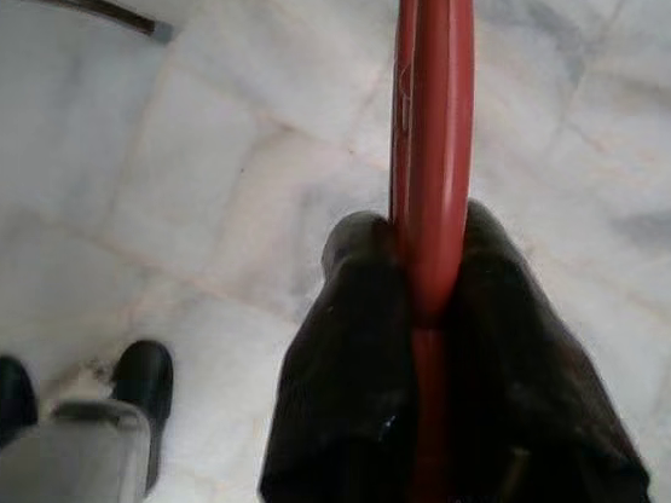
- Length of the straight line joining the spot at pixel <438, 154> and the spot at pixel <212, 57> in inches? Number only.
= 26.0
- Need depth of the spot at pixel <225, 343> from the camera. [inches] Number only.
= 25.0
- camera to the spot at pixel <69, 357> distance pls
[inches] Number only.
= 23.8
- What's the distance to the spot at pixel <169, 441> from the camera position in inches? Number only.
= 24.3
